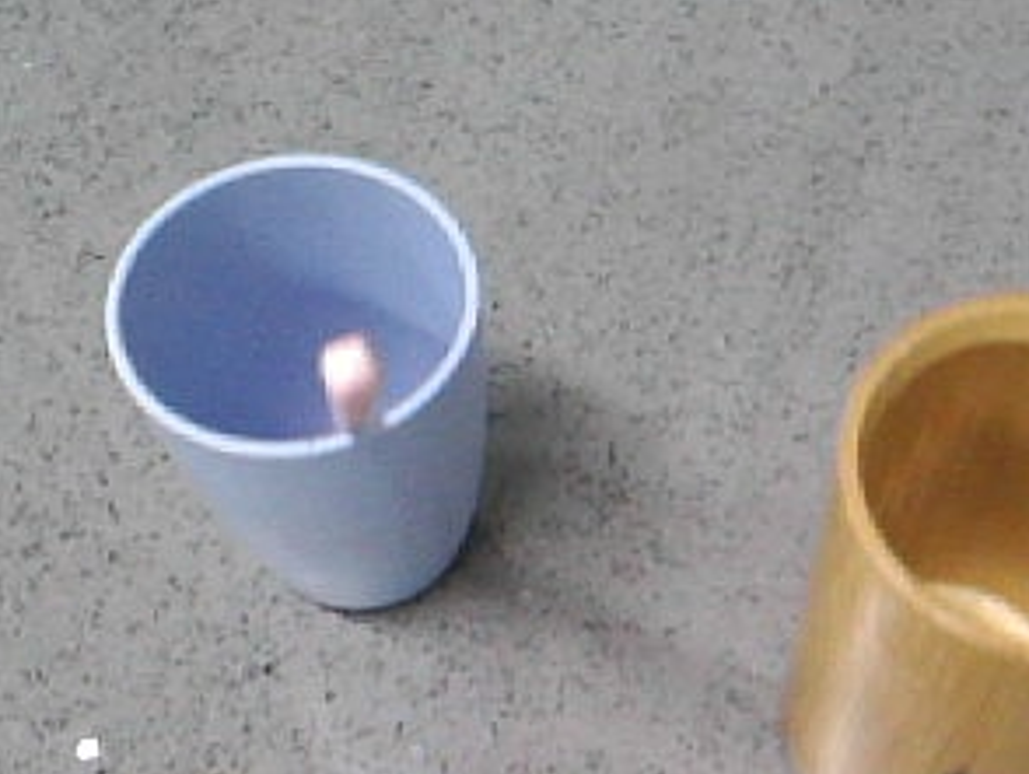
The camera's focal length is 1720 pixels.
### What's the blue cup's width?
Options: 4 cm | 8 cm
8 cm

